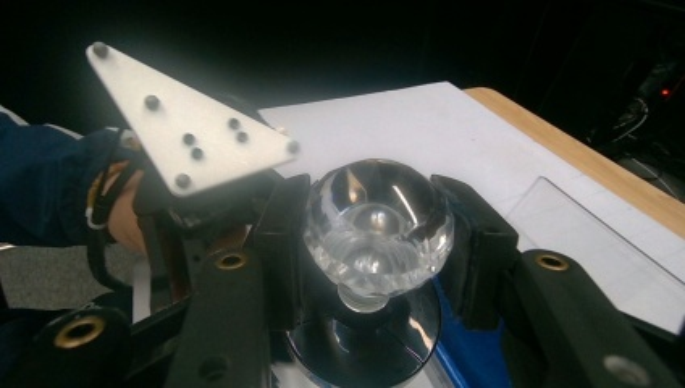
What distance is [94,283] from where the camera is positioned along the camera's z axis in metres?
1.03

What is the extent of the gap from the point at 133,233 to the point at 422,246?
20.5 centimetres

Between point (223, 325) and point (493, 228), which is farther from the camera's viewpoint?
point (493, 228)

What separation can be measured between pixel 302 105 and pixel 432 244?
46.0 centimetres

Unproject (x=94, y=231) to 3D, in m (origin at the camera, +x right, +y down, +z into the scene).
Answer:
(-0.165, 0.026, 0.233)

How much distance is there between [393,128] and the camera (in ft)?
1.57

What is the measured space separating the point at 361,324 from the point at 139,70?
130 mm

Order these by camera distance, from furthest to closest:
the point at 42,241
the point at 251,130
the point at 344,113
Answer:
1. the point at 344,113
2. the point at 42,241
3. the point at 251,130

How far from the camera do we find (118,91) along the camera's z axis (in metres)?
0.14

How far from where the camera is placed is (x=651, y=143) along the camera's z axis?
165.3 cm

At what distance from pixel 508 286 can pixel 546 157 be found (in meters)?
0.45

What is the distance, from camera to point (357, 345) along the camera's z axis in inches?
3.60

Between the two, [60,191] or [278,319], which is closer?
[278,319]

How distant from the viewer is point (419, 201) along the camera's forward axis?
3.33 inches

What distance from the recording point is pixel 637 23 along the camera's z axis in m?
1.16

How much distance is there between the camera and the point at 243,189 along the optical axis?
0.635ft

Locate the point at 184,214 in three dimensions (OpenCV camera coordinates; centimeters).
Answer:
(-8.0, 1.0, 17.8)
